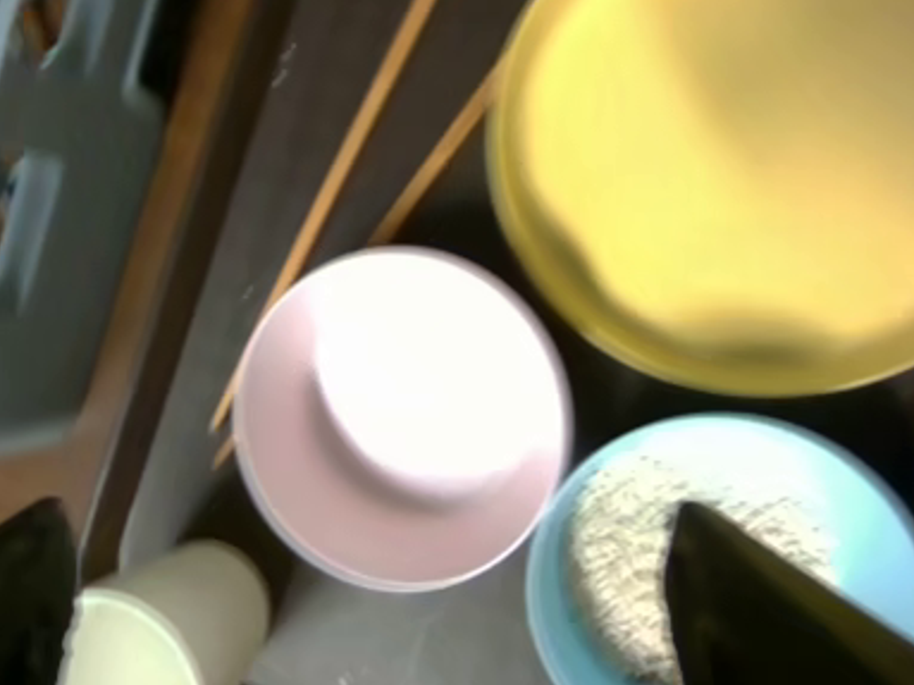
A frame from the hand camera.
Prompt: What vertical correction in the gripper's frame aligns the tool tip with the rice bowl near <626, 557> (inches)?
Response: 5.4 inches down

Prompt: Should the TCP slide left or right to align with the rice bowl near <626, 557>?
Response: Right

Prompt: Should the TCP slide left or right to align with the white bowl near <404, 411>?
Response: Right

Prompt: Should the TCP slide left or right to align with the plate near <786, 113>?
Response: Right

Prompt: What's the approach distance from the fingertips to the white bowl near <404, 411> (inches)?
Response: Around 7.7 inches

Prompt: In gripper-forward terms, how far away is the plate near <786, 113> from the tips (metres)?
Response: Around 0.210 metres

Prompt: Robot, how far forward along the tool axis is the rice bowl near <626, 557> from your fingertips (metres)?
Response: Around 0.144 metres

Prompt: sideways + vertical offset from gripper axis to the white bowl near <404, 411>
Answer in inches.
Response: 0.7 inches to the right, then 4.2 inches down

